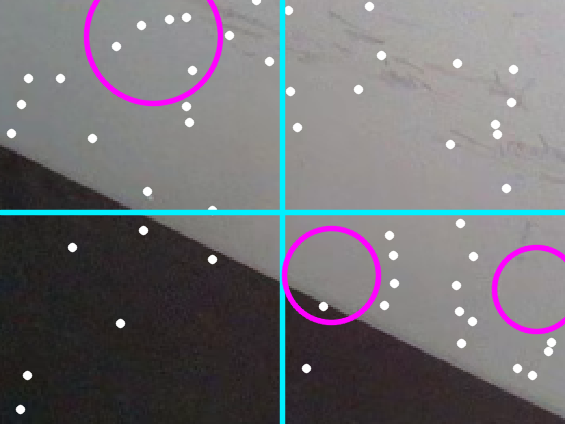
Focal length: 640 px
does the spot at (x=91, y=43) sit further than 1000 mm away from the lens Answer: No.
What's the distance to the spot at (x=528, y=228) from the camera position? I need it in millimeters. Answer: 391 mm.
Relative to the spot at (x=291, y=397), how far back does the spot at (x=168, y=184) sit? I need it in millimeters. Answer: 117 mm.
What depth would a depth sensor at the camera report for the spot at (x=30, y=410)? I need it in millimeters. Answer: 317 mm.
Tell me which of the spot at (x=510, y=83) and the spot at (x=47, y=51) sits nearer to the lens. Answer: The spot at (x=510, y=83).
